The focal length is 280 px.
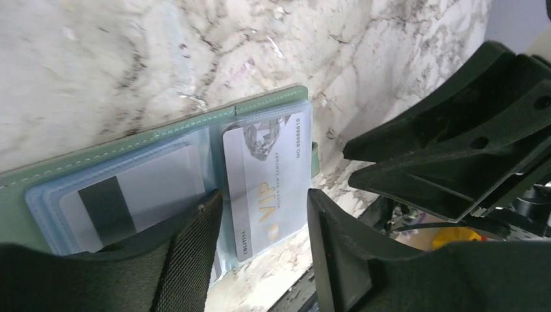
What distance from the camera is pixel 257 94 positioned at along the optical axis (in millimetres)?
157

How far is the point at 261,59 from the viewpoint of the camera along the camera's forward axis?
0.152 metres

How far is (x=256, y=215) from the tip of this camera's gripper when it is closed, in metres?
0.026

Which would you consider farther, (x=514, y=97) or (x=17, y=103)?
(x=514, y=97)

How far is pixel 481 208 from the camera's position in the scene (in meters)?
0.195

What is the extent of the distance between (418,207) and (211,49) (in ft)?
0.564

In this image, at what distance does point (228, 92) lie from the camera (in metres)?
0.143

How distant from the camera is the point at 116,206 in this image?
110mm

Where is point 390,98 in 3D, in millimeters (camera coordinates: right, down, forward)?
(116, -63, 288)

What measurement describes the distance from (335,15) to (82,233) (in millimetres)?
185

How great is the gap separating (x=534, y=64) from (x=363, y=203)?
193mm

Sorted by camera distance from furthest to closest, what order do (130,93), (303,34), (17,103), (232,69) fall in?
(303,34)
(232,69)
(130,93)
(17,103)

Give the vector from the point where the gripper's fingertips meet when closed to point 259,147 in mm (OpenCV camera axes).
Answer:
(-3, -25, 4)

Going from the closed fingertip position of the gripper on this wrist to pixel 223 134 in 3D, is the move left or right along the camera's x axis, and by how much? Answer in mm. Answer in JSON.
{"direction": "left", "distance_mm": 19}

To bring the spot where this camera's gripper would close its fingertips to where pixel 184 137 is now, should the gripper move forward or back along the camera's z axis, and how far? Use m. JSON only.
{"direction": "back", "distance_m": 0.024}

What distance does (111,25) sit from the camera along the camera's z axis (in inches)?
3.88

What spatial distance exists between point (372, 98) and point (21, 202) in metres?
0.250

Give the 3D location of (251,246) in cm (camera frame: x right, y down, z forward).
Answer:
(-1.7, 5.4, 17.5)

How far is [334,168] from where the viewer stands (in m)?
0.245

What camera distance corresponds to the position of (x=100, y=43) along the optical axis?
9.8cm

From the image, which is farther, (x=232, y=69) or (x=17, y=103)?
(x=232, y=69)

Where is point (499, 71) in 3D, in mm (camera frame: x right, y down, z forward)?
(143, -57, 180)

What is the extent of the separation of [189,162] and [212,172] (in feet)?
0.056

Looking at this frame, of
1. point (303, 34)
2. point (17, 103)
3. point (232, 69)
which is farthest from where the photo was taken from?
point (303, 34)

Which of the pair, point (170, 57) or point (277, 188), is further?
point (277, 188)

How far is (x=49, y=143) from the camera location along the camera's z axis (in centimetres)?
9.5

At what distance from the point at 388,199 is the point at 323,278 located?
29.1cm
